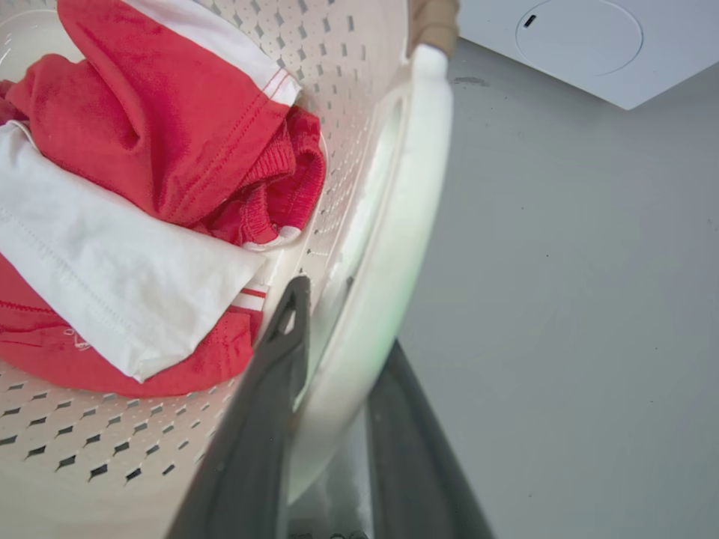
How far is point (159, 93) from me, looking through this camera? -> It's roughly 186 millimeters from the lens.
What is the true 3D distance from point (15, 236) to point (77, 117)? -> roughly 68 millimeters
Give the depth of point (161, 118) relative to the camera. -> 183 millimeters from the camera.
